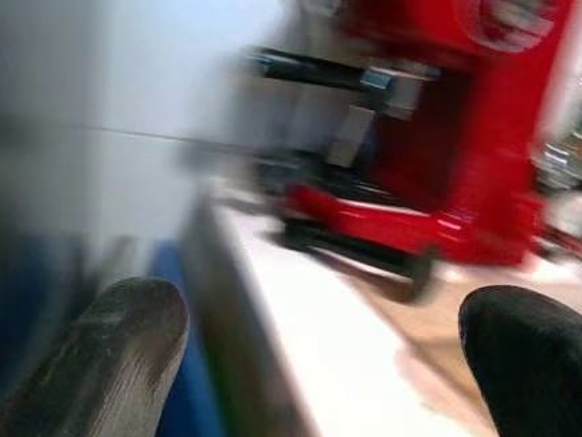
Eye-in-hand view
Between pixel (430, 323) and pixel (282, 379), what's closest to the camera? pixel (282, 379)
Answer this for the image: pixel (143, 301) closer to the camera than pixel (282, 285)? Yes
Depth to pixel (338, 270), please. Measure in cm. 45.4
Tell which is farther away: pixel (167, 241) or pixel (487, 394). pixel (167, 241)
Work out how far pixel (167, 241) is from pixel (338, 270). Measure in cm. 29.2
